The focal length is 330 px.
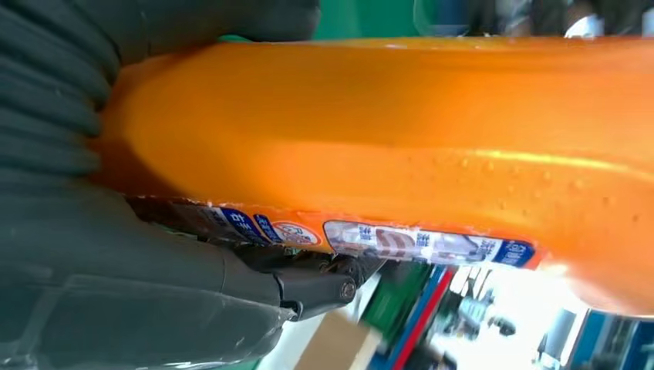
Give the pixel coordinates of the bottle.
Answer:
[402, 131]

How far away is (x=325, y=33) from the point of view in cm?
43.5

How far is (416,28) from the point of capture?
2.060 feet

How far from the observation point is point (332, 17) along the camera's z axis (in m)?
0.430
